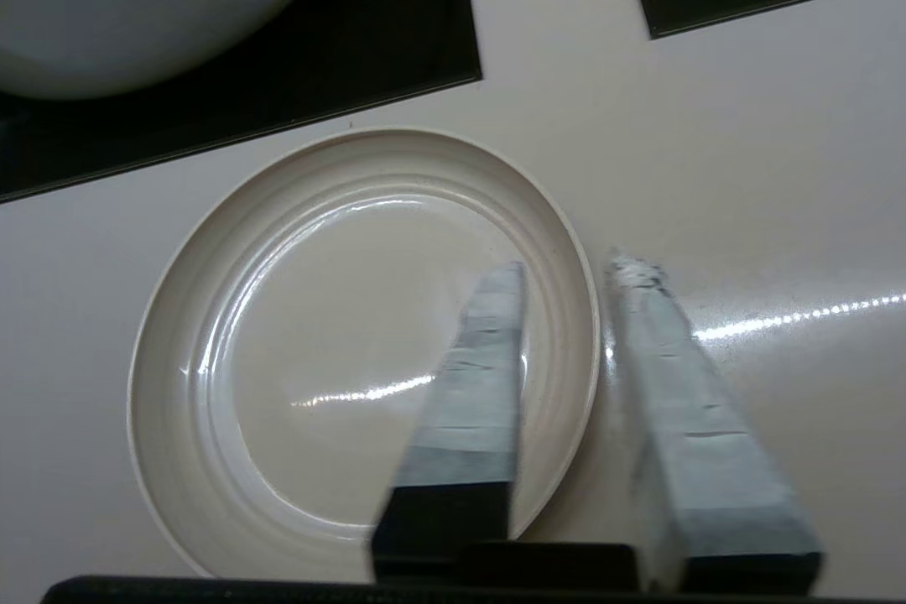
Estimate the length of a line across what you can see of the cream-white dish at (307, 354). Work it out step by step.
Physical size ≈ 19.8 cm
Edge pixels: (135, 354), (599, 354)
Apparent size = 599 - 135 = 464 px
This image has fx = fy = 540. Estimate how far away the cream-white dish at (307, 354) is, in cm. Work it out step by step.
Distance = focal length × physical size / apparent size = 540 × 19.8 / 464 = 23.0 cm
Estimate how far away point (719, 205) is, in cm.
24.1
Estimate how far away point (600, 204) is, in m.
0.252
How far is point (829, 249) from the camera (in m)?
0.225
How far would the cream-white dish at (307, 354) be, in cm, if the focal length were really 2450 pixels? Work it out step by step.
Distance = focal length × physical size / apparent size = 2450 × 19.8 / 464 = 104.5 cm
